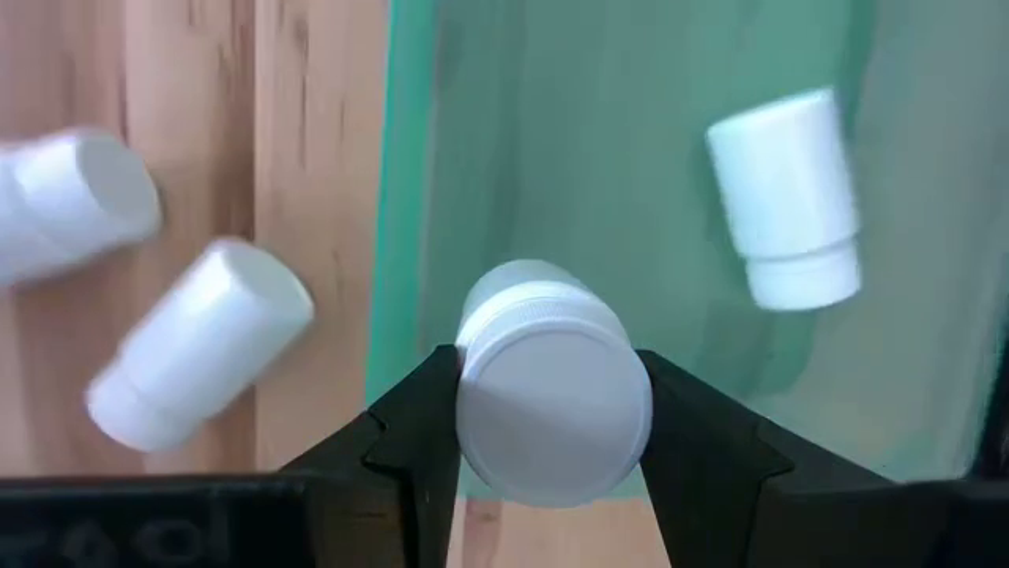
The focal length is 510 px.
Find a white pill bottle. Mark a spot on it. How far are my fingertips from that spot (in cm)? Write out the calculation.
Where the fingertips would meet: pixel (555, 378), depth ≈ 11.0 cm
White pill bottle: pixel (552, 387), depth ≈ 9.1 cm
Ahead = object depth - fingertip depth = 9.1 - 11.0 = -1.9 cm
Right of the fingertips ≈ -0.2 cm
Down from the fingertips ≈ -0.2 cm
Straight-line distance = sqrt(ahead^2 + right^2 + down^2) = sqrt((-1.9)^2 + (-0.2)^2 + (-0.2)^2) = 1.9 cm
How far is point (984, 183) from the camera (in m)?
0.214
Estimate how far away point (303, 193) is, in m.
0.192
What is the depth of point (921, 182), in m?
0.211
